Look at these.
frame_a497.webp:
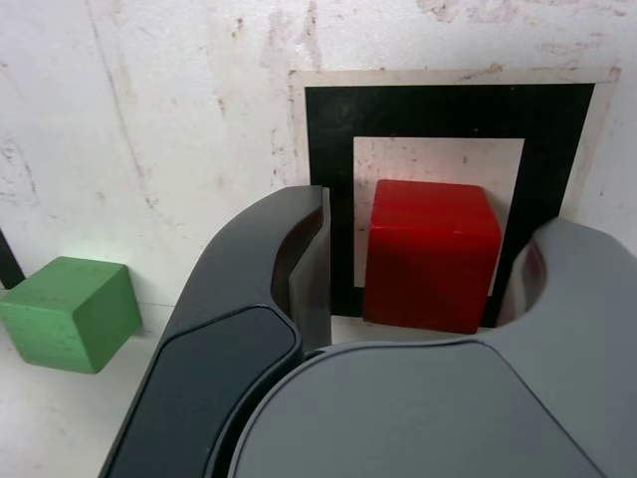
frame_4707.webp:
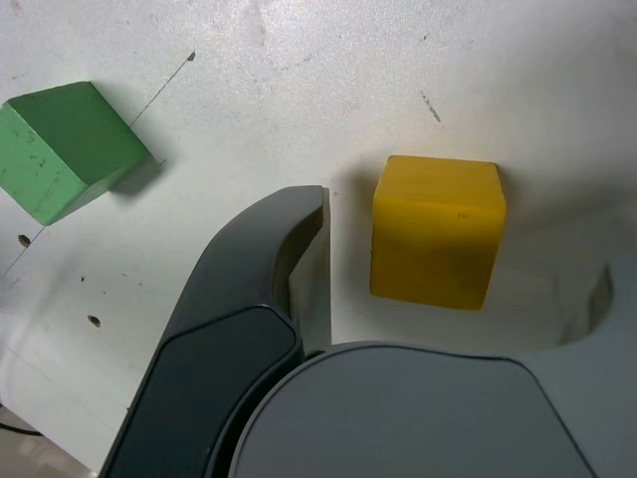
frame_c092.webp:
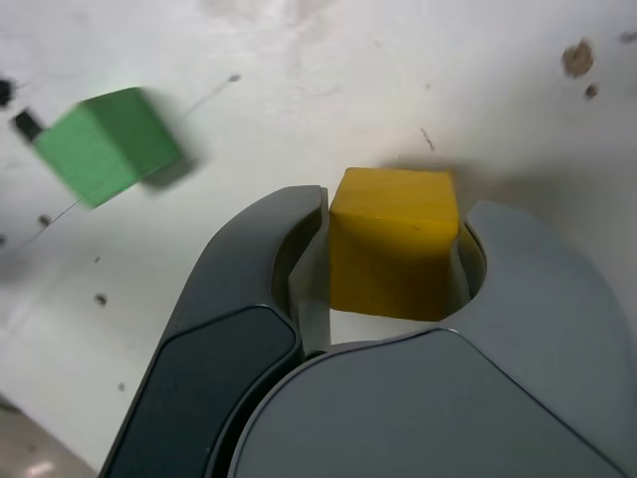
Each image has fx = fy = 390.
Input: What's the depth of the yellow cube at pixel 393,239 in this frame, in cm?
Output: 11.0
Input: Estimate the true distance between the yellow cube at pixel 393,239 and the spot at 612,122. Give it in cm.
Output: 10.4
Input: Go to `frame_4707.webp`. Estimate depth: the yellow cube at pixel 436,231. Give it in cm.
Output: 11.3
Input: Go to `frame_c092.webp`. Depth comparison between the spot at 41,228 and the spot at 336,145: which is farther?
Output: spot at 41,228
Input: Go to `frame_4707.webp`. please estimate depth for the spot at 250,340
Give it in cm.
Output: 7.1
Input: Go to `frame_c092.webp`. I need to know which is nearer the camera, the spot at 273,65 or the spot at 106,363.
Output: spot at 273,65
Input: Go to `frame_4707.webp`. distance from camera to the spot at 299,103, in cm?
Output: 14.7
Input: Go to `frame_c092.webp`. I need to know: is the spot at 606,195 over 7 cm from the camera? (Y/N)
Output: Y
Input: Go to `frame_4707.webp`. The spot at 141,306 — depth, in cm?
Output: 24.1
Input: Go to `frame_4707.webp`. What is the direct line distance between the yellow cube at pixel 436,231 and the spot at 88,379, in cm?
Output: 32.0
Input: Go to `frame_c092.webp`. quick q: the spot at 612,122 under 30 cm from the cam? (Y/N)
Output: Y
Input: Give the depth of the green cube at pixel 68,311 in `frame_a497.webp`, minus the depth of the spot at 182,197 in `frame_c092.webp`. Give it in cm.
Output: -4.2
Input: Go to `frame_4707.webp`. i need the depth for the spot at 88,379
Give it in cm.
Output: 31.3
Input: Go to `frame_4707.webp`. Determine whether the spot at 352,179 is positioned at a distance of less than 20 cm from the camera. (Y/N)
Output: Y
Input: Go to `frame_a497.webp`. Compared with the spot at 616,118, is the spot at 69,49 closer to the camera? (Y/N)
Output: N
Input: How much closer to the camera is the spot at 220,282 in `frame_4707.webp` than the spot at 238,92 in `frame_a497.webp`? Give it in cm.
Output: 6.1
